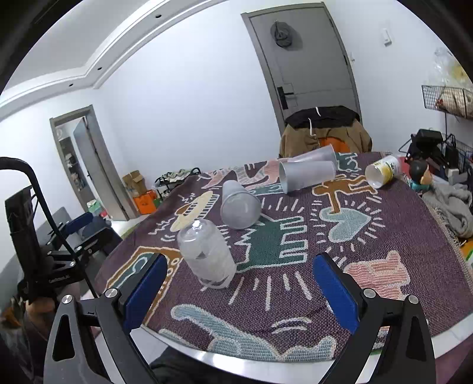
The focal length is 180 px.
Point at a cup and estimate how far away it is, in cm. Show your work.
Pixel: (240, 209)
Endpoints: (222, 203), (260, 207)
Size in the image = √((260 - 222)² + (207 - 203)²) = 38 px
True size ≈ 8.2 cm
Depth = focal length × true size / size in the image = 180 × 8.2 / 38 = 38.8 cm
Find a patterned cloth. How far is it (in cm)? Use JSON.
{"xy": [383, 236], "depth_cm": 23.8}
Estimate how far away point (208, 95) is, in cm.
166.0
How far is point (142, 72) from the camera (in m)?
1.60
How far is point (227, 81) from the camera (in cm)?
154.0
